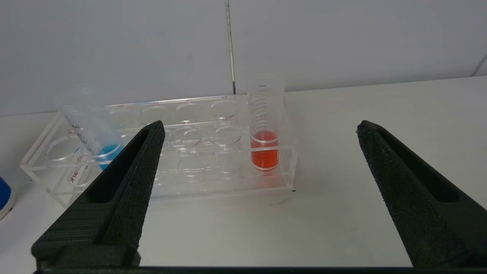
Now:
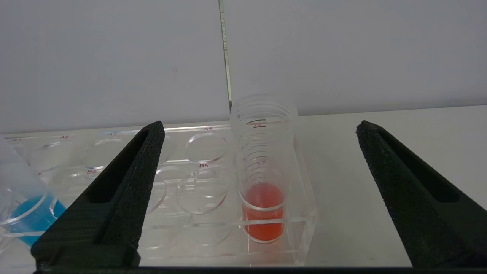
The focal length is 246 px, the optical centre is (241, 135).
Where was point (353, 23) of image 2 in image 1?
[328, 17]
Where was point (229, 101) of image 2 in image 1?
[233, 81]
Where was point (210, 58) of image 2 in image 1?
[217, 46]
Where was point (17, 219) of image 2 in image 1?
[106, 155]
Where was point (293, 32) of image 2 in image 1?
[282, 25]
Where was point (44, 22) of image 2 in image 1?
[89, 20]
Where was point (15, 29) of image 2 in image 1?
[65, 26]
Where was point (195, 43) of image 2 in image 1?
[206, 35]
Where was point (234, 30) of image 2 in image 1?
[236, 24]
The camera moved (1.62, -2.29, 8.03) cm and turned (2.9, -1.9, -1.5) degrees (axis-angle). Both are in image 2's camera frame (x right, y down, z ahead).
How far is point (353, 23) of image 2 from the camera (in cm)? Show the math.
In image 1: (328, 17)
Lens distortion: small
Corrected for the turn = (328, 17) rotated by (-2.9, 1.9, 1.5) degrees = (338, 33)
Shift in x = 338 - 353 = -15 px
Pixels from centre = 338 - 241 = 97 px
Depth = (focal length · move right - pixels from centre · move ahead) / shift = (246 · 1.62 - 97 · 8.03) / (-15) = (398.52 - 778.91) / (-15) = -380.39 / (-15) = 25.4 cm
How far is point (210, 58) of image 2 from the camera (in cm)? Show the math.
In image 1: (217, 46)
Lens distortion: small
Corrected for the turn = (217, 46) rotated by (-2.9, 1.9, 1.5) degrees = (228, 60)
Shift in x = 228 - 210 = 18 px
Pixels from centre = 228 - 241 = -13 px
Depth = (focal length · move right - pixels from centre · move ahead) / shift = (246 · 1.62 - (-13) · 8.03) / 18 = (398.52 - (-104.39)) / 18 = 502.91 / 18 = 27.9 cm
